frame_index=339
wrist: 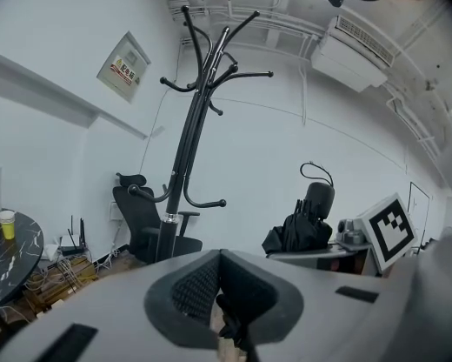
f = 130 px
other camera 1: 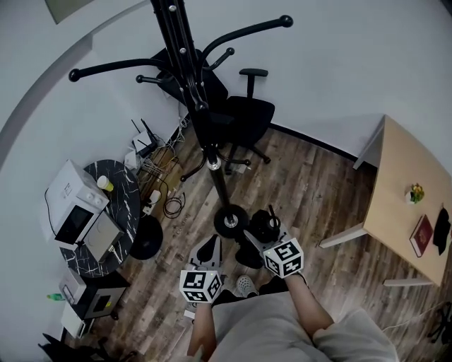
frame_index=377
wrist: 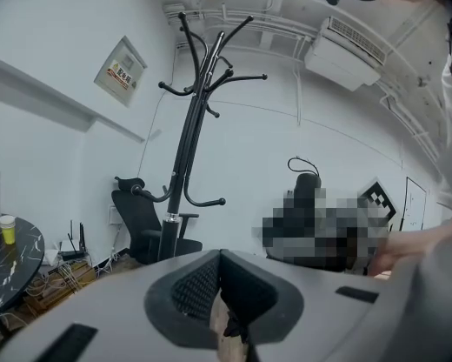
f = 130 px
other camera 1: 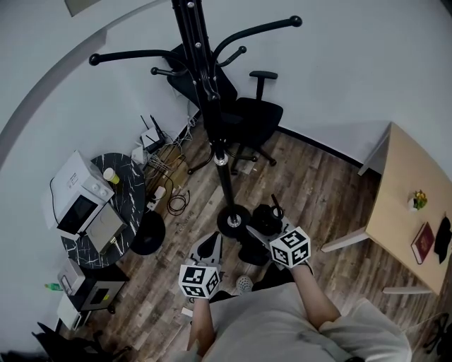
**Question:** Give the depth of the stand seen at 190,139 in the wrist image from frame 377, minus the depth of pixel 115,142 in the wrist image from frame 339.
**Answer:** -0.62 m

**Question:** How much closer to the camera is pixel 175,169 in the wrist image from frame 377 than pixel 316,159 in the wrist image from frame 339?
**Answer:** 1.05 m

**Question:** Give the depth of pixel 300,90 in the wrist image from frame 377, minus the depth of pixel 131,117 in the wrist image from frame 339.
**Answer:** 0.41 m

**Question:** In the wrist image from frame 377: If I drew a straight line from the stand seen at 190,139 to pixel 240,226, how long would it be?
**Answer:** 1.24 m

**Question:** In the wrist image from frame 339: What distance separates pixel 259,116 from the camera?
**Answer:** 1.42 m

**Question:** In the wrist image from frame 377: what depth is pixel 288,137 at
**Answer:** 1.43 m

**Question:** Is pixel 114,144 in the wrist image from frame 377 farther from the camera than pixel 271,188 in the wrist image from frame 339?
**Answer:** no

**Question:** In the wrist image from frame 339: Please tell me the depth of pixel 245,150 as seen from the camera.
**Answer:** 1.40 m

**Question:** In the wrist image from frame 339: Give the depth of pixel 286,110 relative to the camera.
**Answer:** 1.41 m

